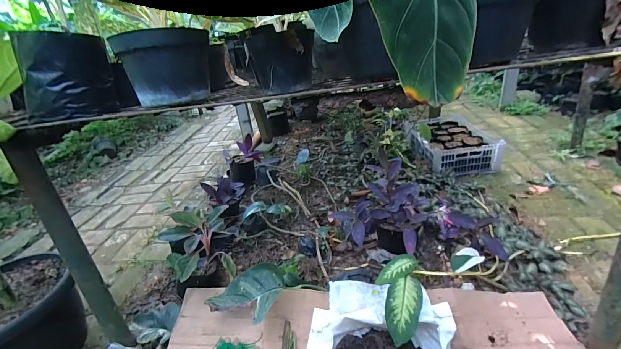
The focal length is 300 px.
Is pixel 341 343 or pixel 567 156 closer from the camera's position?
pixel 341 343

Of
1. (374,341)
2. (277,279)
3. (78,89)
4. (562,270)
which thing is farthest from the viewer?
(562,270)

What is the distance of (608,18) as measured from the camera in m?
0.458

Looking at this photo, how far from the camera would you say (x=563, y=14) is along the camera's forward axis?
49.7 centimetres

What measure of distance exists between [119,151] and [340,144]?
1707 millimetres

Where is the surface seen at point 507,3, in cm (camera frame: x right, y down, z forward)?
(28.4, -24.6, 42.8)

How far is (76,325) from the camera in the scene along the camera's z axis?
80.5 centimetres

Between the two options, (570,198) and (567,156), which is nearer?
(570,198)

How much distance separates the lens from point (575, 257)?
910mm

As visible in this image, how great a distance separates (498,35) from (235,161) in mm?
1205

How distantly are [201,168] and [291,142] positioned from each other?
24.35 inches

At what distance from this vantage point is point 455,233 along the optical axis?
96.2 cm

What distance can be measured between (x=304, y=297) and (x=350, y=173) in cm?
85.1

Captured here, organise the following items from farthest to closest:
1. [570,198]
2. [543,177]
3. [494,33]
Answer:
[543,177], [570,198], [494,33]

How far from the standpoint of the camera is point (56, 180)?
2052mm

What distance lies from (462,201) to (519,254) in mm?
343

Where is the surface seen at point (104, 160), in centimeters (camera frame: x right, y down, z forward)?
(-150.1, -9.9, 217.0)

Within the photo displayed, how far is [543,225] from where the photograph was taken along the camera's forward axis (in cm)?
103.8

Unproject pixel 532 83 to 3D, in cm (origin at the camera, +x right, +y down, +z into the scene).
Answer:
(168.5, -69.2, 226.0)

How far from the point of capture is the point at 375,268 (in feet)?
2.854

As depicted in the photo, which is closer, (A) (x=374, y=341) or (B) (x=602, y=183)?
(A) (x=374, y=341)

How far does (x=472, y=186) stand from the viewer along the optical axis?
1269mm

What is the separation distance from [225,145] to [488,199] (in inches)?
64.75
